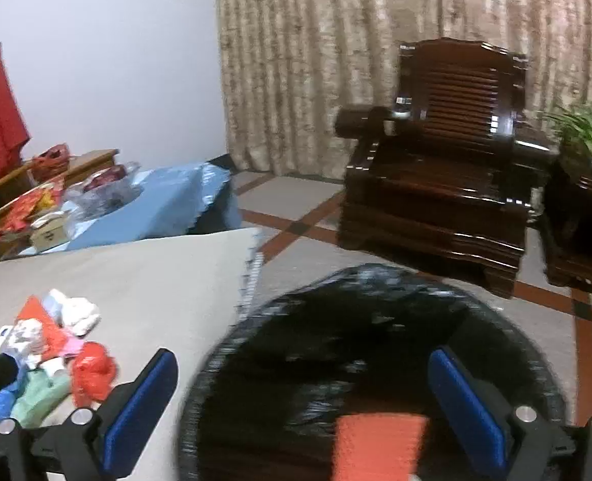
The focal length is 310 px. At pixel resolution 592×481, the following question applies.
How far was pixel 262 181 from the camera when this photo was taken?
7.846ft

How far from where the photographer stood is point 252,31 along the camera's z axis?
80.44 inches

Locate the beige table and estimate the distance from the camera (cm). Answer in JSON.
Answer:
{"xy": [149, 280], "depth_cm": 46.1}

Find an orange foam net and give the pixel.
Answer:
(374, 468)

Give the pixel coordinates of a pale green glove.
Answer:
(41, 397)

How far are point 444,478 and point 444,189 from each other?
1019mm

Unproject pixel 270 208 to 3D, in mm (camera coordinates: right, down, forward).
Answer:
(-153, -193, 1903)

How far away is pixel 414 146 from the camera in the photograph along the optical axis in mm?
1539

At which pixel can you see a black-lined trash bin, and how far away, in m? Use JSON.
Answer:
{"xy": [541, 367], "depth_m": 0.204}

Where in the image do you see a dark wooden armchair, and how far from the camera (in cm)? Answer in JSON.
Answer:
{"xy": [445, 167], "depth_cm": 131.6}

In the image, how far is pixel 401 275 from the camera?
334 millimetres

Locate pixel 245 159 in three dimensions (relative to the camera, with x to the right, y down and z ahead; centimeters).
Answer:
(-44.1, -71.2, 264.9)

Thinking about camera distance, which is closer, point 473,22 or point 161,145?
point 473,22

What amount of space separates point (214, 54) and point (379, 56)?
4.641 feet

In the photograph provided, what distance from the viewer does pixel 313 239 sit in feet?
5.031

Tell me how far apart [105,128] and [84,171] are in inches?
23.26

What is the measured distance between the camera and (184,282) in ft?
1.473

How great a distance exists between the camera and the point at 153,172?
3.507 ft

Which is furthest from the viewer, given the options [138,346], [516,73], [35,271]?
[516,73]

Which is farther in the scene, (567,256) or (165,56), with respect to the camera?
(165,56)

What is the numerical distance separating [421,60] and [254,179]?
155.2 centimetres

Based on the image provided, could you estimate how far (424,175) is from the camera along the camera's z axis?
119.7 cm
